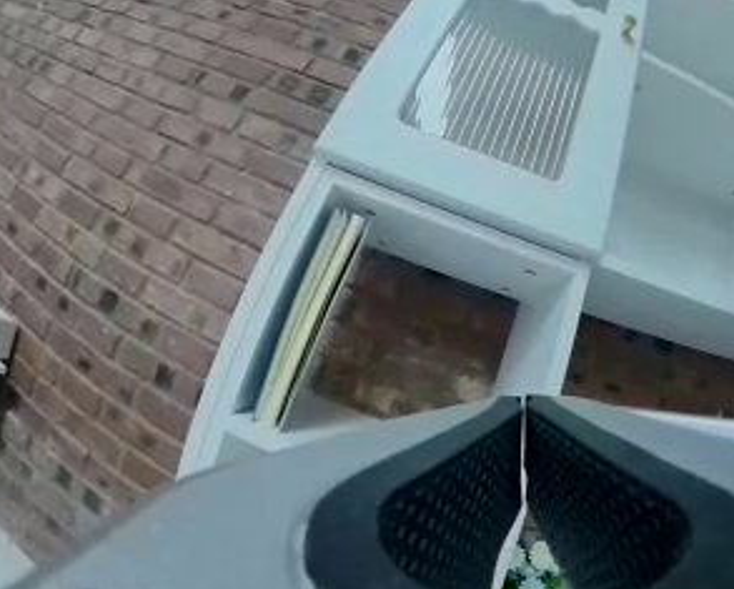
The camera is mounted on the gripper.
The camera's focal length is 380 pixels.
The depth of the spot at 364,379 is 25 inches.
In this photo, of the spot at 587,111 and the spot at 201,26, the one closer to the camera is the spot at 587,111.
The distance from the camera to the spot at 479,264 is 17 inches.
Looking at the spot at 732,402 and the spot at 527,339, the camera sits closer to the spot at 527,339.
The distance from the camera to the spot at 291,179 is 28 inches.
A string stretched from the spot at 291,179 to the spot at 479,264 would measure 17 inches.
